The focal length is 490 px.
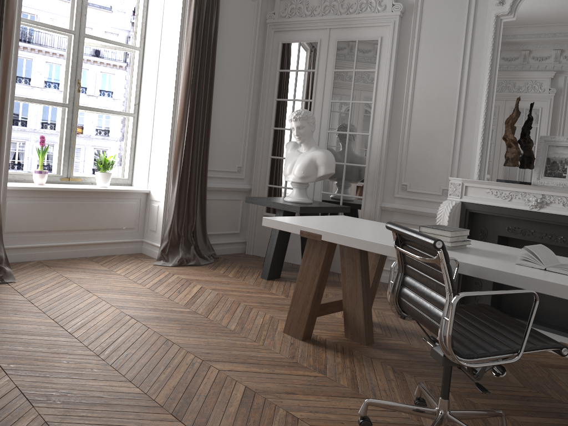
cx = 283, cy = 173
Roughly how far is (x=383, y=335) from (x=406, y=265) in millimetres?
1423

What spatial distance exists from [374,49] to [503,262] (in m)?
3.18

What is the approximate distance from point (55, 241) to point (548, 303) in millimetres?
4444

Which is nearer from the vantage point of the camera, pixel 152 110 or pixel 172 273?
pixel 172 273

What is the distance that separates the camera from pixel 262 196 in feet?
18.8

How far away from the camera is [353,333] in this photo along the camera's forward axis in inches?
129

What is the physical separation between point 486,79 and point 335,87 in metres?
1.53

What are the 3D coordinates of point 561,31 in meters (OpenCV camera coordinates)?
(2.34, -1.20, 4.15)

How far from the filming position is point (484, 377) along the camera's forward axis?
9.41 feet

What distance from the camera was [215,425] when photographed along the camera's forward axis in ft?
6.85

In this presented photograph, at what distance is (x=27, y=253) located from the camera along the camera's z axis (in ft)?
14.7

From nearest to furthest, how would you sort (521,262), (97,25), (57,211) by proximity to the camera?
(521,262) < (57,211) < (97,25)

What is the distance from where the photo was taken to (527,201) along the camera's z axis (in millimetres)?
3898

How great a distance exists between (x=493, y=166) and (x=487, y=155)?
0.12 metres

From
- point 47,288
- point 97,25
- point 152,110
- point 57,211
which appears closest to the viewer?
point 47,288

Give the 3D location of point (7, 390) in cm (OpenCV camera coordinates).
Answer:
(-124, 98, 220)

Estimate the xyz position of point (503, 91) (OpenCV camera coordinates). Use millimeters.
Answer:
(1994, -745, 4456)

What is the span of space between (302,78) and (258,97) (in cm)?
63

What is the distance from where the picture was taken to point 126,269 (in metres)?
4.56

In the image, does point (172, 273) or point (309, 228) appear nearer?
point (309, 228)

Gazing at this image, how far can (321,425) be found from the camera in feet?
7.13

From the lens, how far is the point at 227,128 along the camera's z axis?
18.2 feet
